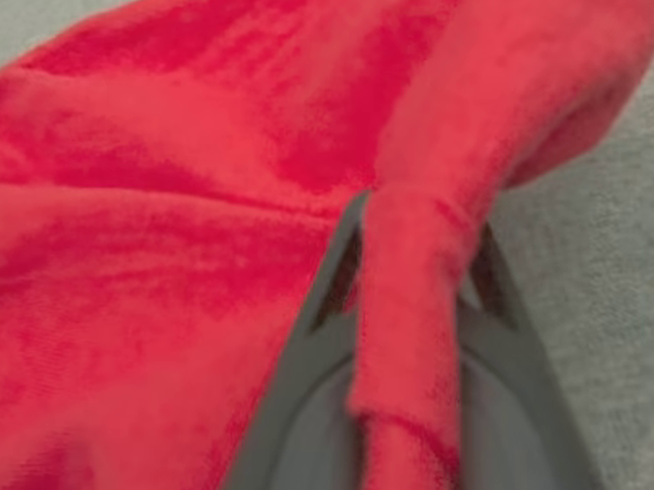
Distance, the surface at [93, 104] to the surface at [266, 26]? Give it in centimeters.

Approximately 3.2cm

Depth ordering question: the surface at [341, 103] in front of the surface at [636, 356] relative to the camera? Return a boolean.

True

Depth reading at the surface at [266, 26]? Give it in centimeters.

Approximately 13.2cm

